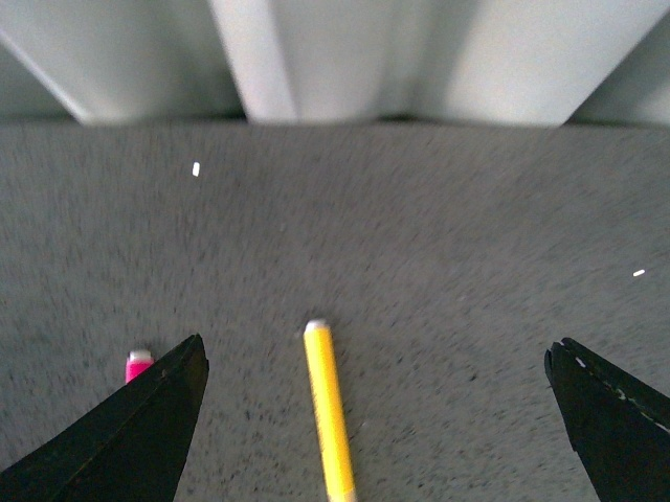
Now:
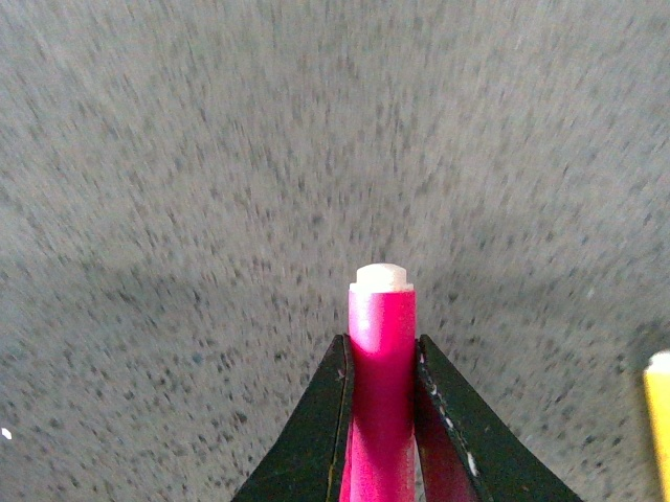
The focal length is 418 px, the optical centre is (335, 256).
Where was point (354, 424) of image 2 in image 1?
moved
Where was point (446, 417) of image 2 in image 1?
on the gripper
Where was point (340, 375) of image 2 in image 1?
on the gripper
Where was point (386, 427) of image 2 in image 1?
moved
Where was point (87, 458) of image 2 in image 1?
[45, 428]
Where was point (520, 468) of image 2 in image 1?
on the gripper
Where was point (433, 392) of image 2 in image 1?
on the gripper
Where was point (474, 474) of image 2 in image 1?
on the gripper
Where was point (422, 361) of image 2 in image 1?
on the gripper
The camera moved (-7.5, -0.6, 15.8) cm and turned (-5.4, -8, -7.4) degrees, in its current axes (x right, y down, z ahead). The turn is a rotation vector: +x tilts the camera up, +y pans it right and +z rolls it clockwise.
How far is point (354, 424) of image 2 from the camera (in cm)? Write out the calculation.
Same point in image 1: it moved, so can't triangulate
Depth ≈ 8.9 cm
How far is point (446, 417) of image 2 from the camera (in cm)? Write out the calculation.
Same point in image 1: it moves with the camera, so can't triangulate
Depth ≈ 7.0 cm
